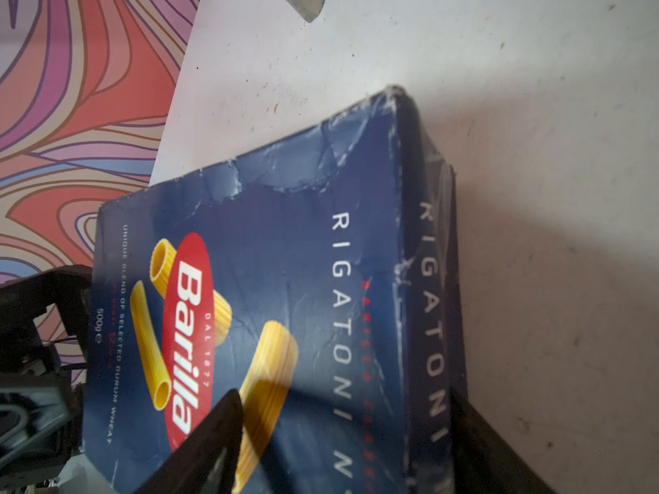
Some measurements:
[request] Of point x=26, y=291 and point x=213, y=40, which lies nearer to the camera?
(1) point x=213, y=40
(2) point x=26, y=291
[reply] 2
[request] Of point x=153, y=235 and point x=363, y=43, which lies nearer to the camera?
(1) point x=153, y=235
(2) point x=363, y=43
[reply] 1
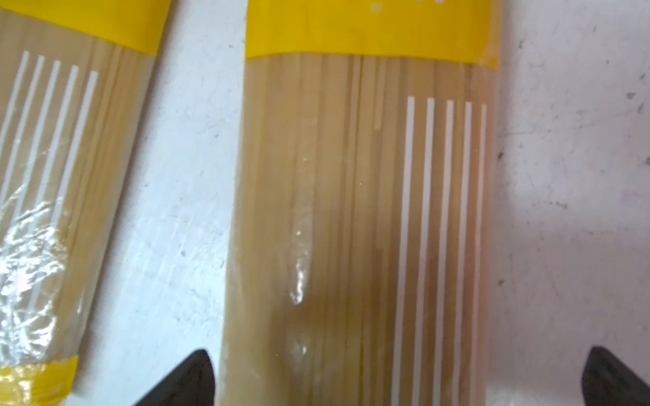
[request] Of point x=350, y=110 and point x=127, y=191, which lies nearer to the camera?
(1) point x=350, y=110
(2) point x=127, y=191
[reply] 1
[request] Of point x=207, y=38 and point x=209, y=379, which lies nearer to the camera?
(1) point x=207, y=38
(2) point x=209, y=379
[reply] 2
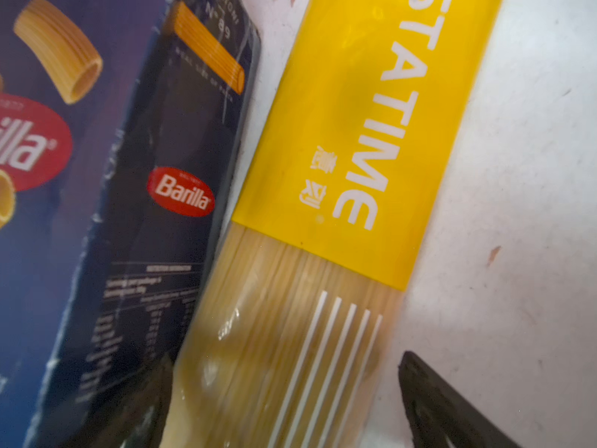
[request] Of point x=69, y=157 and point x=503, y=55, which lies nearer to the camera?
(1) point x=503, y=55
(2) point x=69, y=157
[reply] 2
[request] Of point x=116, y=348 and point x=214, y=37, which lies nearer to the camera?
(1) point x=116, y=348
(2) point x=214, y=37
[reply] 1
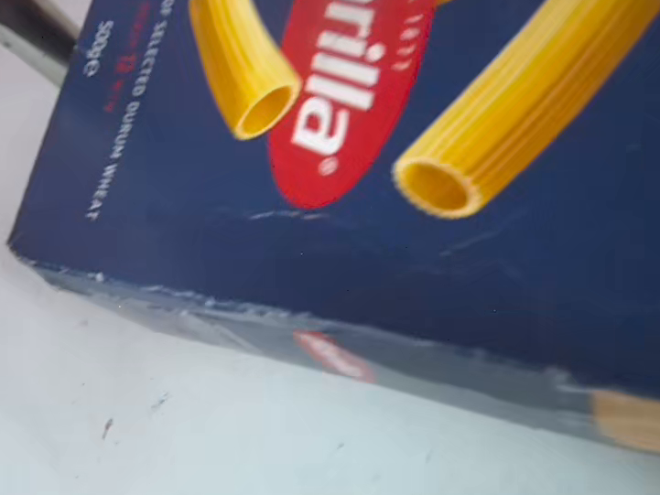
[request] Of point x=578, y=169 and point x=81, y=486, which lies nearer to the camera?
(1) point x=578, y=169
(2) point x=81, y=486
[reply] 1
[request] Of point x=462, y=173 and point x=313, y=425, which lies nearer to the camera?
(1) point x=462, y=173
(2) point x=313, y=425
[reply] 1
